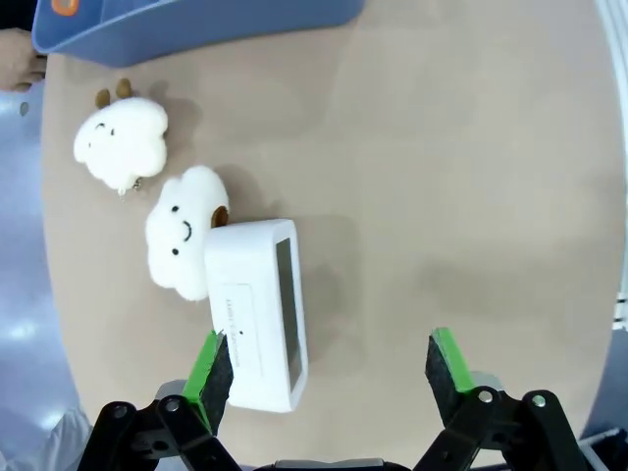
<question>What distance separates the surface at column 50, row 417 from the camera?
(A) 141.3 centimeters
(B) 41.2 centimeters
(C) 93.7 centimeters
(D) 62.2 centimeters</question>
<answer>(A) 141.3 centimeters</answer>
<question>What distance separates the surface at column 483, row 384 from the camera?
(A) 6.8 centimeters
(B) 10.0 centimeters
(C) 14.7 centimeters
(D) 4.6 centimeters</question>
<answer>(B) 10.0 centimeters</answer>
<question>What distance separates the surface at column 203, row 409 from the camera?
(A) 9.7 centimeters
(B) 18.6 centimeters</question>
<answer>(A) 9.7 centimeters</answer>
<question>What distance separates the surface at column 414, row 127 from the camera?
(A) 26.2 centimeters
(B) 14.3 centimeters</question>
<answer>(A) 26.2 centimeters</answer>
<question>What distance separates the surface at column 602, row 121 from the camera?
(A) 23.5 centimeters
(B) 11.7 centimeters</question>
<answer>(A) 23.5 centimeters</answer>
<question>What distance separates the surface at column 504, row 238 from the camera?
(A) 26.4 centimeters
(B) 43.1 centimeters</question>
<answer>(A) 26.4 centimeters</answer>
